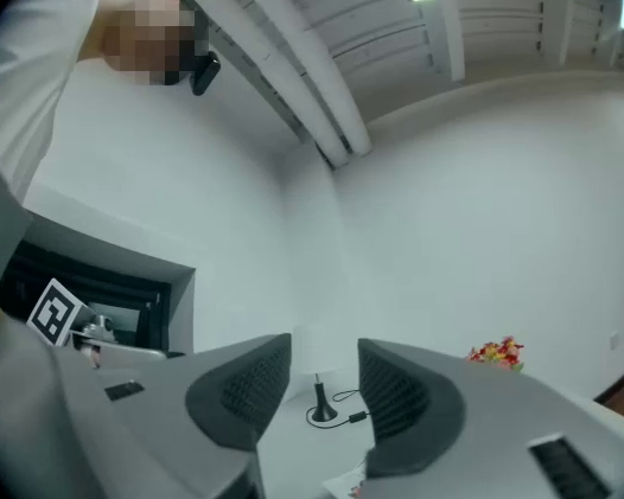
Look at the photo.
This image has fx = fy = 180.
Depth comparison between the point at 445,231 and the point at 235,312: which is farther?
the point at 445,231
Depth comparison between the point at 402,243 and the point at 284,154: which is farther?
the point at 284,154
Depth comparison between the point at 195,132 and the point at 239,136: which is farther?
the point at 239,136
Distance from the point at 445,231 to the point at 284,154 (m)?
1.502 m
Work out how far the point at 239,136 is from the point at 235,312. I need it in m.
1.247 m
